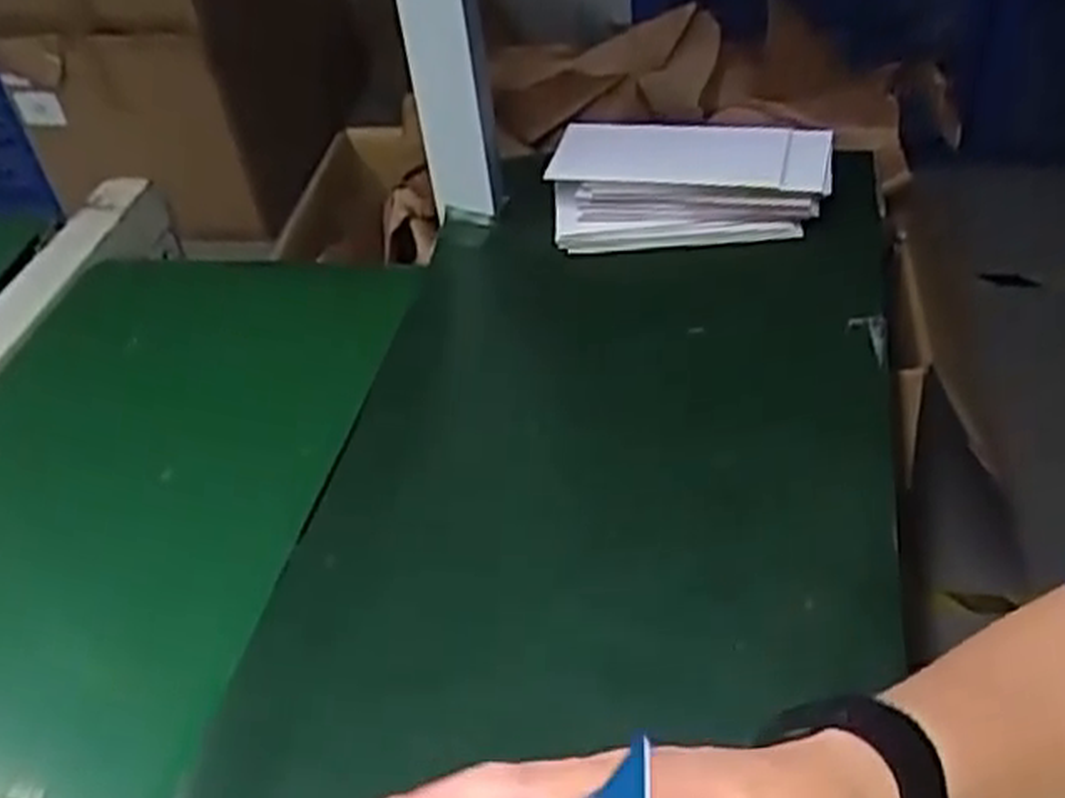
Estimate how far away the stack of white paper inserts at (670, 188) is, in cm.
76.4
